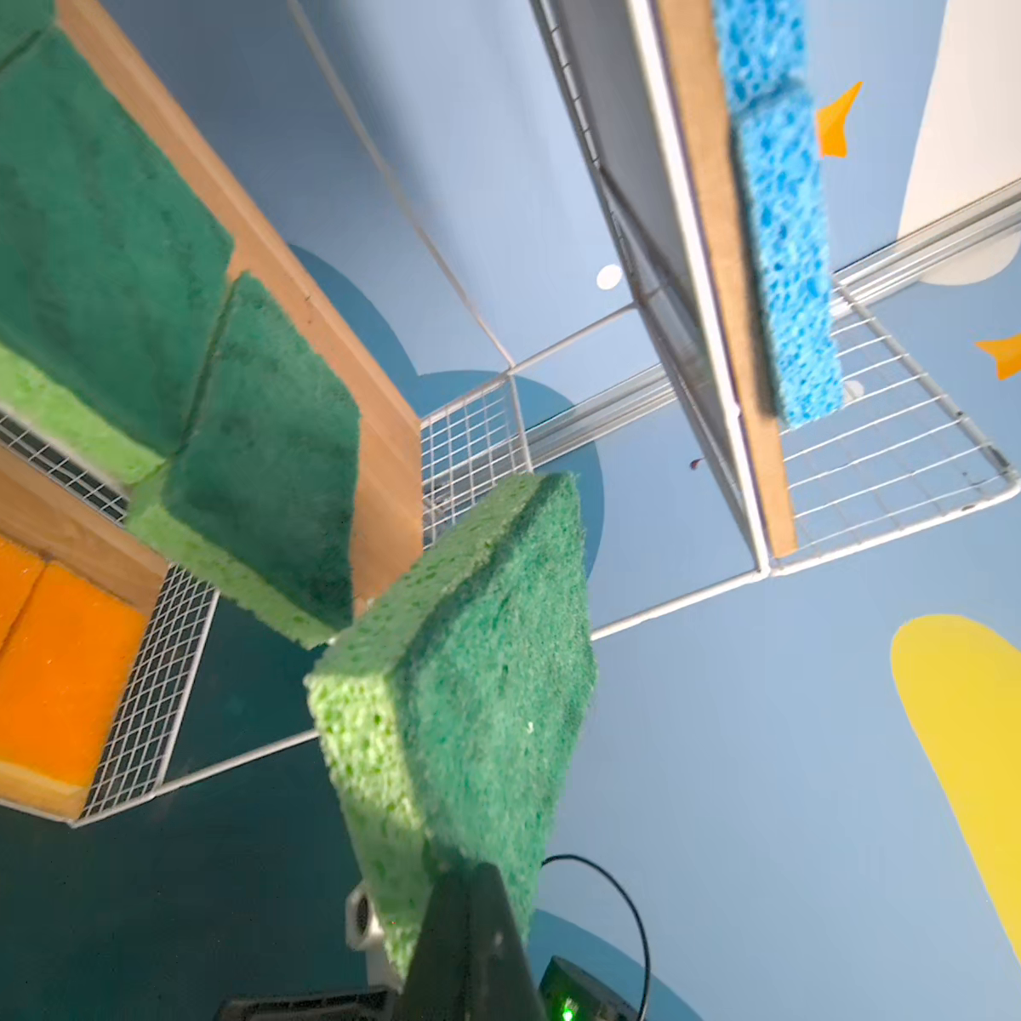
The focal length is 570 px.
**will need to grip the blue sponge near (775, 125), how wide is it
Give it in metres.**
approx. 0.02 metres

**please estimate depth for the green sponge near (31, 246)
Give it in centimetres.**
approx. 14 centimetres

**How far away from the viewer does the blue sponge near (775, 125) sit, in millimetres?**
approx. 117 millimetres

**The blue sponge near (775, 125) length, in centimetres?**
approx. 8 centimetres

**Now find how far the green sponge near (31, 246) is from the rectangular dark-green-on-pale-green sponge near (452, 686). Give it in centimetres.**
approx. 14 centimetres

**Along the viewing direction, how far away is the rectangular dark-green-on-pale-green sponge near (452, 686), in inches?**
approx. 4 inches

